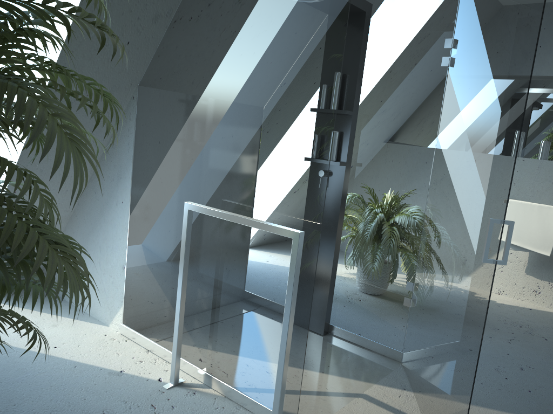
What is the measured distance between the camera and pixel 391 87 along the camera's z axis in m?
2.67

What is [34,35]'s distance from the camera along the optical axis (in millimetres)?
1169

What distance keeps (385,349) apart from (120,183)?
177cm

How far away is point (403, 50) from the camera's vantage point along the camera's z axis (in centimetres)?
261

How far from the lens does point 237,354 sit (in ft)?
6.92

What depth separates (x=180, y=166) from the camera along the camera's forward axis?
7.52ft

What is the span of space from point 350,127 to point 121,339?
1748 millimetres

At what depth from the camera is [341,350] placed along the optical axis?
9.17 feet

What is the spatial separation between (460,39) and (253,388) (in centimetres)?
189

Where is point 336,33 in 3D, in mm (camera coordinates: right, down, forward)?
(214, -623, 1718)

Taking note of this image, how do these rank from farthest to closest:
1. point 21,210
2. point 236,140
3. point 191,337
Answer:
point 191,337 → point 236,140 → point 21,210

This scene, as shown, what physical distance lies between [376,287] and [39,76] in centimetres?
207

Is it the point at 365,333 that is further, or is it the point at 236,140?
the point at 365,333

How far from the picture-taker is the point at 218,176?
213cm

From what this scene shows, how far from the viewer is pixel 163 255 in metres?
2.41

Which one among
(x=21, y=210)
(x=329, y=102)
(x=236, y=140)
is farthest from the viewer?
(x=236, y=140)

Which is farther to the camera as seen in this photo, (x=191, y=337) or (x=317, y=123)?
(x=191, y=337)

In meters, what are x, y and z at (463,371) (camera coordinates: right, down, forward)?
(0.69, 0.60, 1.76)

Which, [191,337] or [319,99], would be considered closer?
[319,99]

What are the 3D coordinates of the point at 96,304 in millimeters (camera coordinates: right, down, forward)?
(-1059, 575, 2826)

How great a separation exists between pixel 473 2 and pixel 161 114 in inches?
61.0

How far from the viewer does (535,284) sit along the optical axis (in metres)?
4.09

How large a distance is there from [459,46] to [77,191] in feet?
7.31
